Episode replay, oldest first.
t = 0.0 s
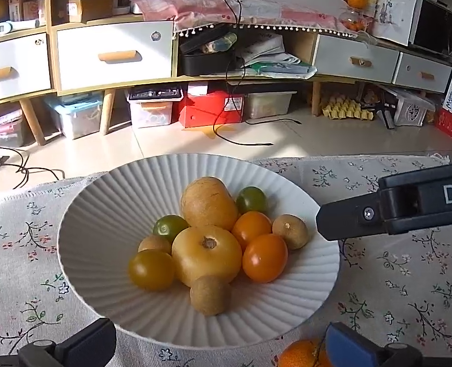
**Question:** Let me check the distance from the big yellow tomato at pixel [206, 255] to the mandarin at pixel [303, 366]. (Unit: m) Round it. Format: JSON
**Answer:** {"answer_m": 0.10}

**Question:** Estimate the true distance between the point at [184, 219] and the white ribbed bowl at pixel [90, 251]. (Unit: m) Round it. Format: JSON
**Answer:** {"answer_m": 0.08}

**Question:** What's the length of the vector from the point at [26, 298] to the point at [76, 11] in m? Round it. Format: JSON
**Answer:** {"answer_m": 0.93}

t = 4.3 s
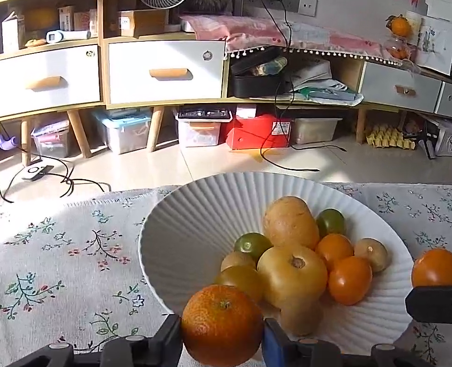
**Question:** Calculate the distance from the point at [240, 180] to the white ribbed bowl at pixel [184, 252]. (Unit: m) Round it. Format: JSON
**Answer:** {"answer_m": 0.10}

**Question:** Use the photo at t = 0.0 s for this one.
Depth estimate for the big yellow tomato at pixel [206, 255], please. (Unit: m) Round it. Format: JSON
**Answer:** {"answer_m": 0.23}

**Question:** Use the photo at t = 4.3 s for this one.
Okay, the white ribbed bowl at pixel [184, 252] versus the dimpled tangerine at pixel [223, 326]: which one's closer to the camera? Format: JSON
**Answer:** {"answer": "dimpled tangerine"}

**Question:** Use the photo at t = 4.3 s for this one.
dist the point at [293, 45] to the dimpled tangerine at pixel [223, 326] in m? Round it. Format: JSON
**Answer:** {"answer_m": 1.13}

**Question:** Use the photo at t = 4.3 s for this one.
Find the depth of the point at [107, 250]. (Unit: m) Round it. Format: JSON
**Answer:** {"answer_m": 0.27}

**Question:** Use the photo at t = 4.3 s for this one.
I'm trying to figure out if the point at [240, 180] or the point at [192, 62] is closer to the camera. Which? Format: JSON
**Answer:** {"answer": "point at [240, 180]"}

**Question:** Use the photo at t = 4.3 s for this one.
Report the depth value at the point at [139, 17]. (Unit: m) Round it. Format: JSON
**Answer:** {"answer_m": 0.93}

